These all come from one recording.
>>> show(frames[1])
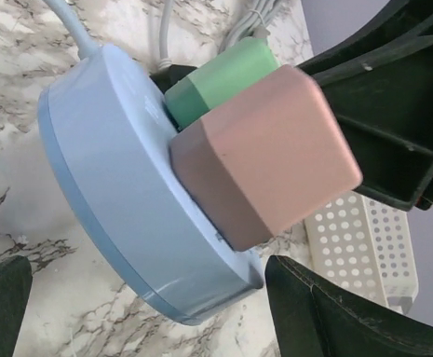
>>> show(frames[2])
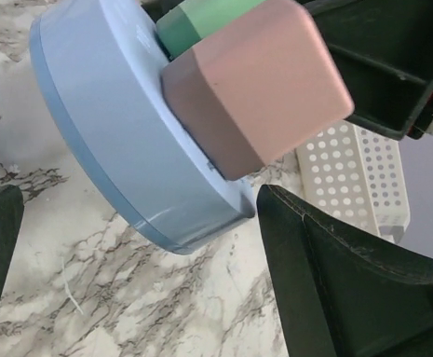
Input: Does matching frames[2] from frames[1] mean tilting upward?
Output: no
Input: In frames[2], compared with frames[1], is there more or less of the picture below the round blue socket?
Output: more
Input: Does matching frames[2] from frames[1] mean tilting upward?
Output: no
